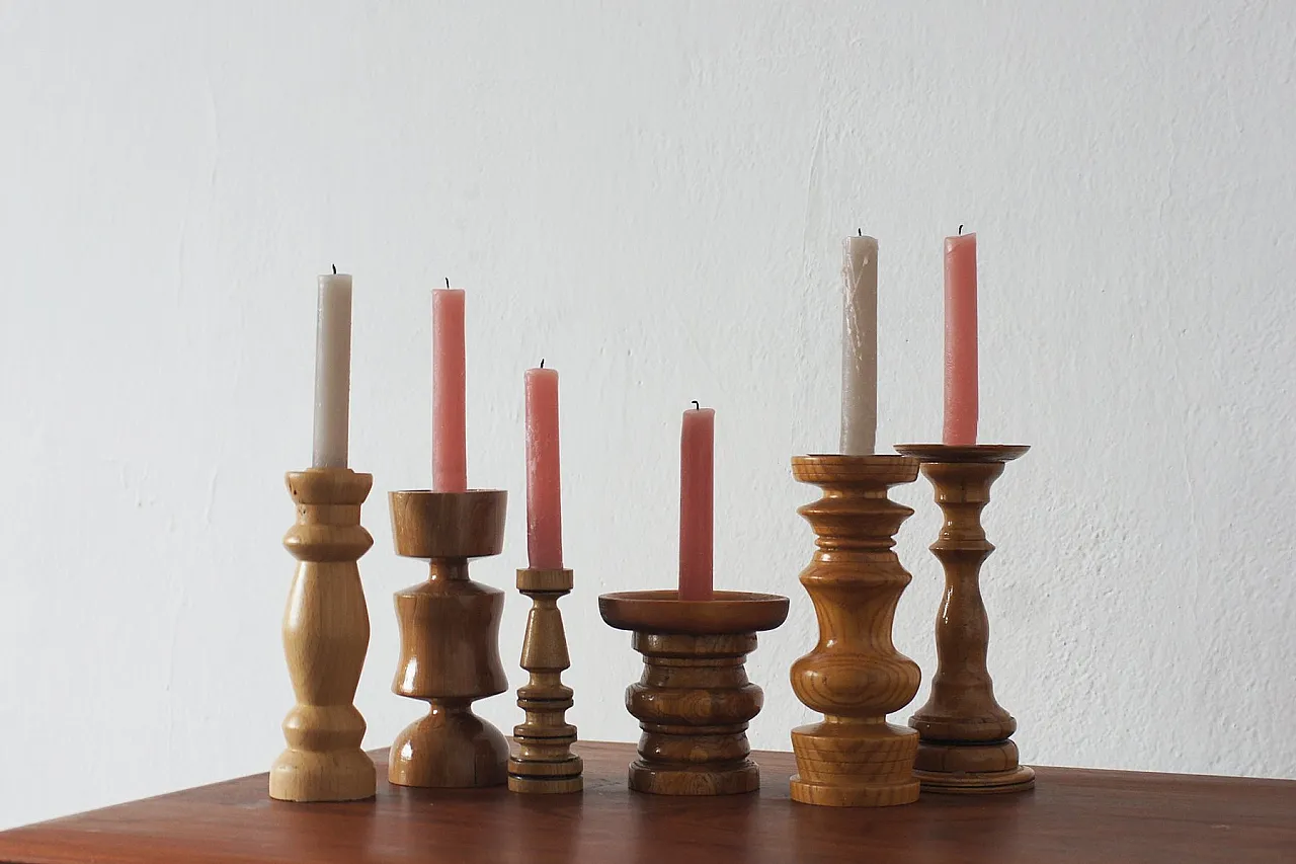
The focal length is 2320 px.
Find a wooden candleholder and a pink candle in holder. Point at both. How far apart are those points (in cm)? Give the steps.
Wooden candleholder: at (855, 637), depth ≈ 141.5 cm
Pink candle in holder: at (959, 340), depth ≈ 148.4 cm
Gap in the image plane ≈ 19.8 cm
Depth gap = 148.4 − 141.5 = 6.9 cm
Straight-line distance = √(gap in the image plane² + depth gap²) = √(19.8² + 6.9²) = 21.0 cm
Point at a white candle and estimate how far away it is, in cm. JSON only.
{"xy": [860, 347], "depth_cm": 142.6}
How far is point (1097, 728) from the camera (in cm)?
182.2
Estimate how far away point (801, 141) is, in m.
1.948
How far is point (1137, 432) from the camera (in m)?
1.804
